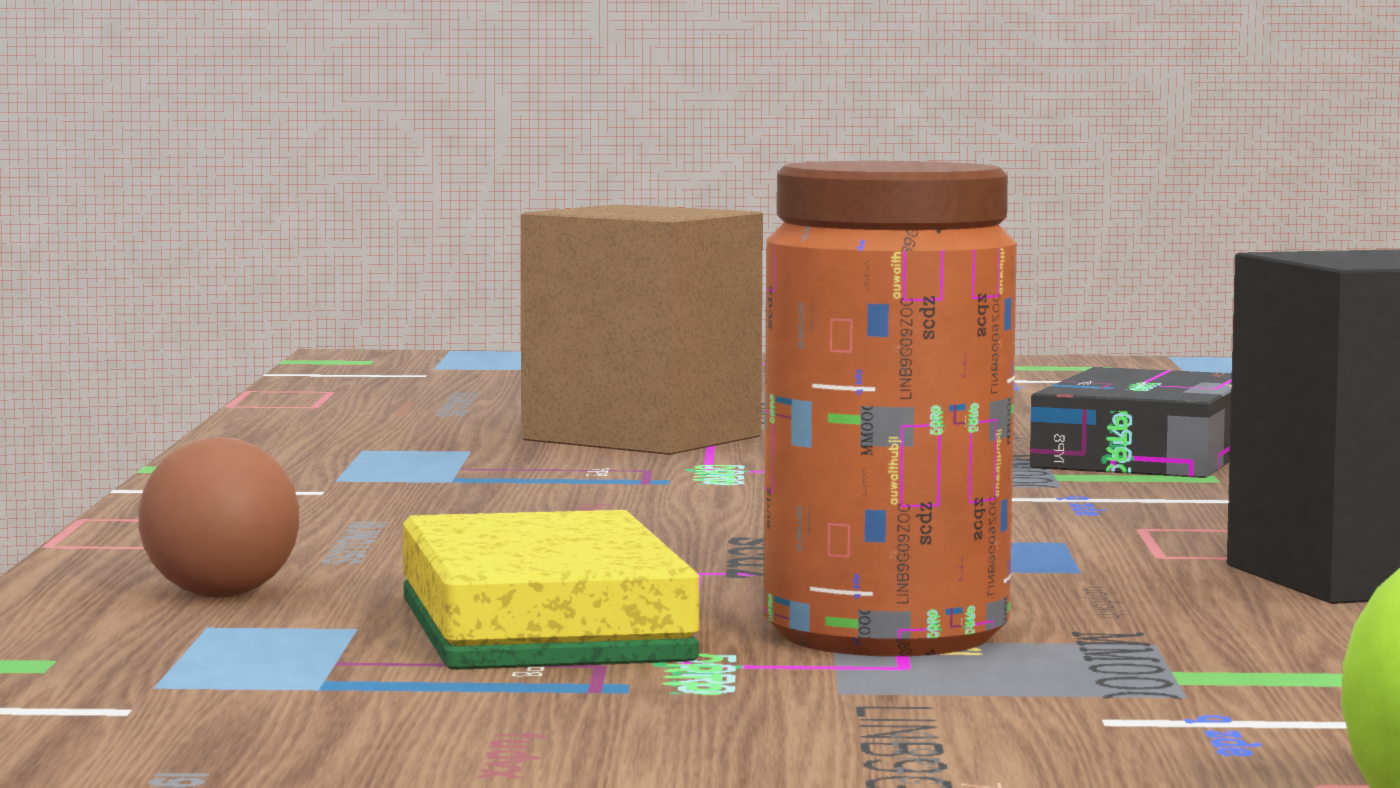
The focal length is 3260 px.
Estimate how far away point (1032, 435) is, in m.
1.20
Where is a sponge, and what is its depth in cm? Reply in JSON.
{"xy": [548, 590], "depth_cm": 83.8}
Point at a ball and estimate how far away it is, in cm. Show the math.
Pixel: (218, 517)
Edges: (138, 517), (298, 517)
Size in pixels = 298 - 138 = 160 px
Actual size ≈ 4.5 cm
Depth = focal length × actual size / size in pixels = 3260 × 4.5 / 160 = 91.7 cm
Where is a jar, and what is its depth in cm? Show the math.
Pixel: (889, 407)
Edges: (887, 655), (892, 161)
Size in pixels = √((892 - 887)² + (655 - 161)²) = 494 px
Actual size ≈ 12.9 cm
Depth = focal length × actual size / size in pixels = 3260 × 12.9 / 494 = 85.1 cm
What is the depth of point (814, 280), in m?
0.85
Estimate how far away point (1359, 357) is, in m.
0.93
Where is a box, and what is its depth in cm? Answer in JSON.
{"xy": [1133, 422], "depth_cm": 118.4}
